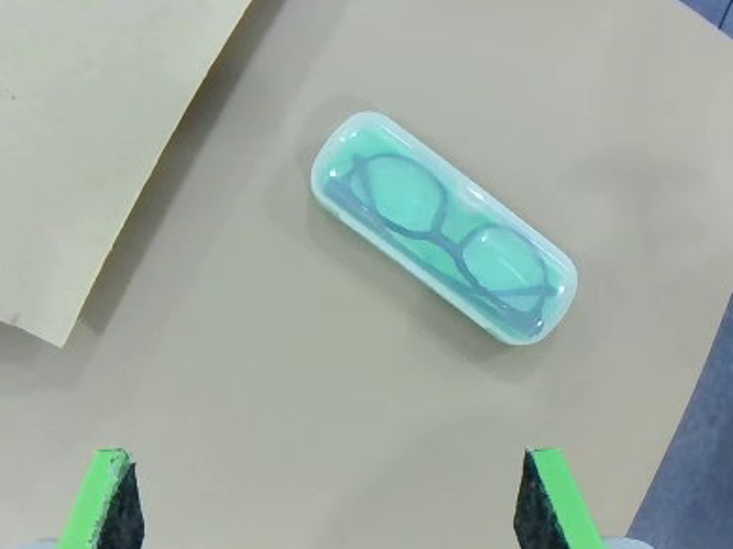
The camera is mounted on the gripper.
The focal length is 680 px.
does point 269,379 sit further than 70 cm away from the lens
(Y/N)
N.
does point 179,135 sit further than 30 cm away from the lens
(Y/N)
Y.
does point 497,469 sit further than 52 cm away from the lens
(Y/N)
N.
